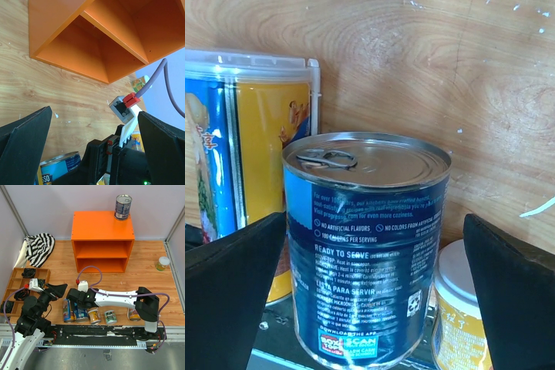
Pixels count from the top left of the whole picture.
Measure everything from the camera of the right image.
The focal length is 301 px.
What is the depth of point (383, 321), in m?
0.147
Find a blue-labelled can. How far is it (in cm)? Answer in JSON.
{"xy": [365, 247], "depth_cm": 12.8}
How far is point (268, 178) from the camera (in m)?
0.152
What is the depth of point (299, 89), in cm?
15.2
